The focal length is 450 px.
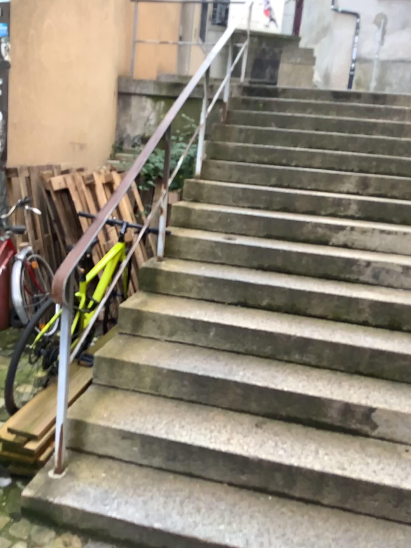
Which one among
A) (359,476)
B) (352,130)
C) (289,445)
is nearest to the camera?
(359,476)

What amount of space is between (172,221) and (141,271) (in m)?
0.64

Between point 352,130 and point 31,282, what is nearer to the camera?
point 31,282

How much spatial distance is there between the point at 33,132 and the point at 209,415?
2.75 metres

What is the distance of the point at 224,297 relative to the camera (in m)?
2.81

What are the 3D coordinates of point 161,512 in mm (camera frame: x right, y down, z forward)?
(-174, 947, 1812)

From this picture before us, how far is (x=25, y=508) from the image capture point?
187 cm

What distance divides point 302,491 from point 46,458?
1121mm

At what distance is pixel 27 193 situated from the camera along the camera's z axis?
3.52 metres

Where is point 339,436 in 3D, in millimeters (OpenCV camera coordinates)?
(627, 761, 2133)

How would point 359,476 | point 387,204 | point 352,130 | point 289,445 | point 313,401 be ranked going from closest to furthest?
point 359,476 < point 289,445 < point 313,401 < point 387,204 < point 352,130

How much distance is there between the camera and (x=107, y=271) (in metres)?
2.75

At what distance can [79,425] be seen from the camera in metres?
2.12

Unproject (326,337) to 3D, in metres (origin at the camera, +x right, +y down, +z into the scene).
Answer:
(0.66, 0.34, 2.46)

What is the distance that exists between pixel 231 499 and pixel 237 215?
78.9 inches

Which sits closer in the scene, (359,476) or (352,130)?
(359,476)

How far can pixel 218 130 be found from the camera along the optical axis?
14.5ft

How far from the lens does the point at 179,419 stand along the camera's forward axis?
2155 millimetres

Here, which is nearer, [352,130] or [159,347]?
[159,347]

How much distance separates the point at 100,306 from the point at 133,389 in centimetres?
50

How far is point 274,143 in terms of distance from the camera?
4.38m

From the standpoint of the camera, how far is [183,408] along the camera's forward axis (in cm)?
225

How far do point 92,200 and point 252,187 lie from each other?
1.30 metres
